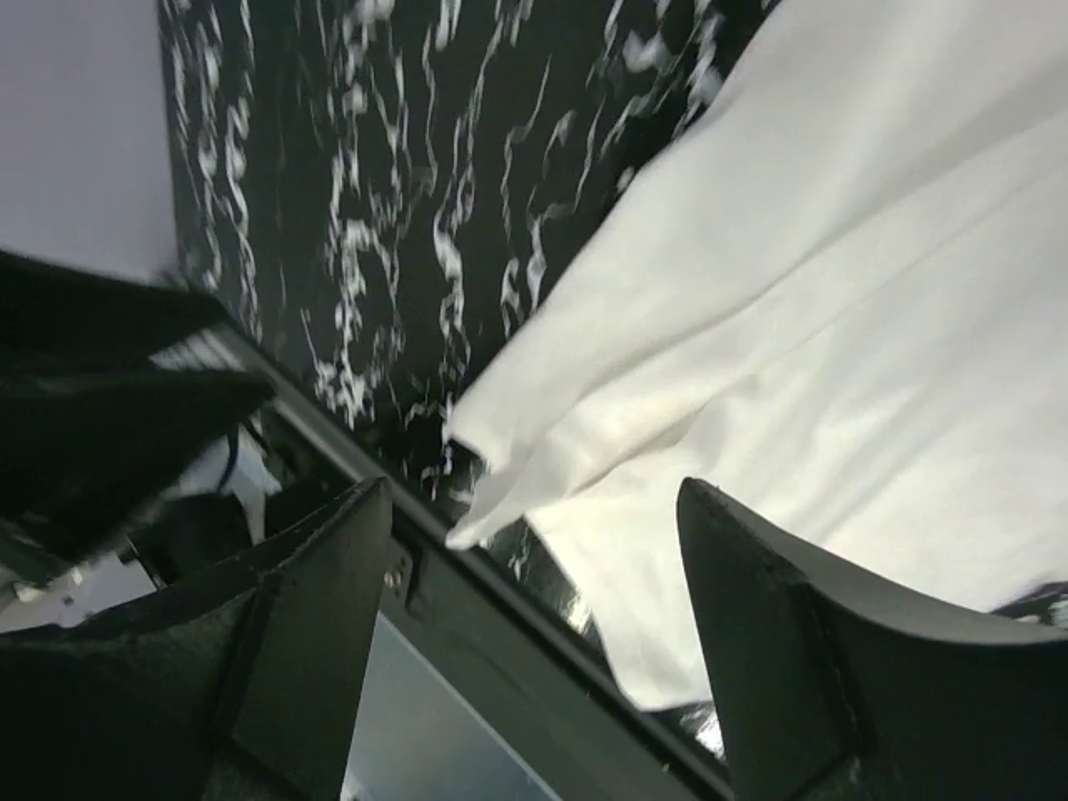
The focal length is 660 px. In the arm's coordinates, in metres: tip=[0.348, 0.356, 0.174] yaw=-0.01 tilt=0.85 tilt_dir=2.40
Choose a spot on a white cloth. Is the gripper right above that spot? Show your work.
White cloth: at (810, 317)
Going straight down, the gripper lands at: (776, 360)
Error right in the picture ≈ 0.011 m
Error up in the picture ≈ 0.018 m
Picture right, in the arm's axes = (cos(yaw), sin(yaw)) = (cos(-0.01), sin(-0.01)) = (1.000, -0.010)
Picture up, in the arm's axes = (-sin(yaw), cos(yaw)) = (0.010, 1.000)
Move = error right × picture right + error up × picture up = 0.011 × (1.000, -0.010) + 0.018 × (0.010, 1.000) = (0.011, 0.018) m
Goal = tip + move = (0.348, 0.356) + (0.011, 0.018) = (0.359, 0.374) m
Distance to move = √(0.011² + 0.018²) = 0.021 m
Lined up (within 0.02 m)? 0.021 ≥ 0.02, so no
